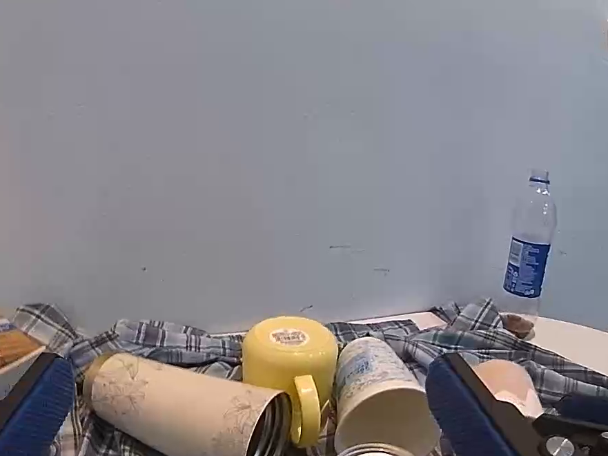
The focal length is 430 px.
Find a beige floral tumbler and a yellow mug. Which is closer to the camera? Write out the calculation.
Beige floral tumbler: pixel (226, 428), depth ≈ 27.1 cm
Yellow mug: pixel (288, 353), depth ≈ 34.0 cm
Depths: 27.1 < 34.0
Closer: beige floral tumbler
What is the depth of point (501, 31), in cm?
55.3
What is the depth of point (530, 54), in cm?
57.8
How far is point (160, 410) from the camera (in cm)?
29.9
